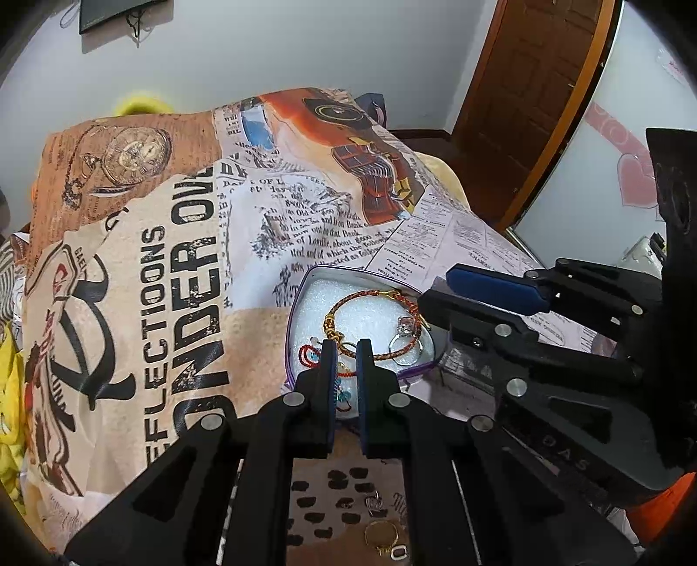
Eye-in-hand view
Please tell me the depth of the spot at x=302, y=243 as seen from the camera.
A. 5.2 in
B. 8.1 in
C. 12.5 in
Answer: B. 8.1 in
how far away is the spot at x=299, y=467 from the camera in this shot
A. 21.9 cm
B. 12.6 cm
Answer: B. 12.6 cm
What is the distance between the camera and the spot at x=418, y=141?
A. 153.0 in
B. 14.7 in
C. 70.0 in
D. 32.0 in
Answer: C. 70.0 in
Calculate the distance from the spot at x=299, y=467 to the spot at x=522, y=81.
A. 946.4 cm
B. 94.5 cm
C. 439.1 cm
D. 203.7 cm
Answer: D. 203.7 cm
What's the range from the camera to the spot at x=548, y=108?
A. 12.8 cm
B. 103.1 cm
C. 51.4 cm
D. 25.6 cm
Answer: B. 103.1 cm
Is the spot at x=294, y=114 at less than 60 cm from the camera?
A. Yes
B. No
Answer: A. Yes
